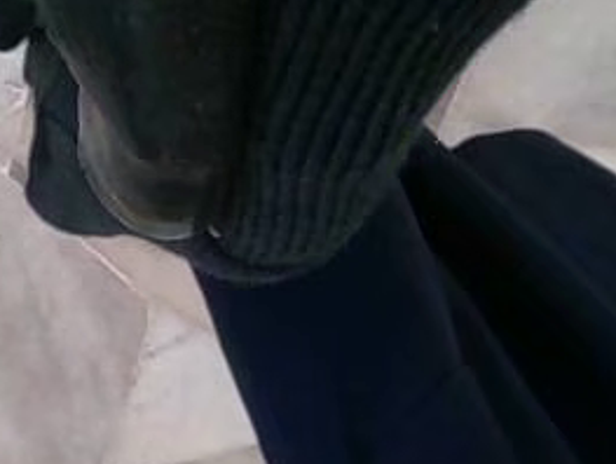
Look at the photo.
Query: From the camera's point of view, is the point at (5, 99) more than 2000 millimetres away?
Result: no
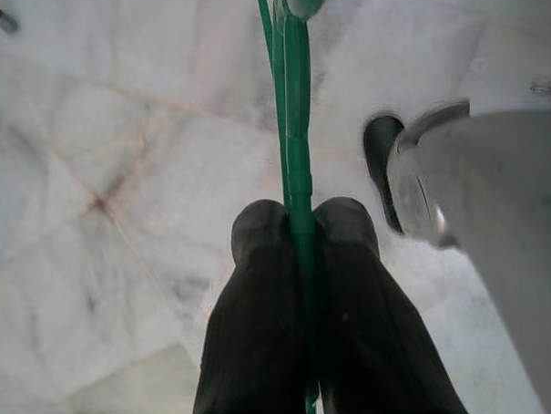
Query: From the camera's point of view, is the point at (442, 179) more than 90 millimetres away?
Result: yes
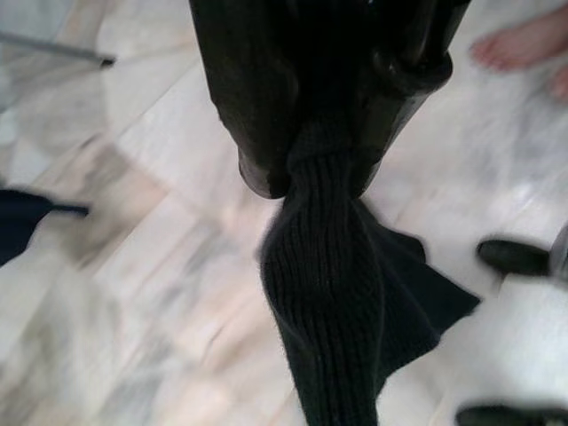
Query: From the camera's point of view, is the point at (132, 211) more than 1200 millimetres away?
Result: no
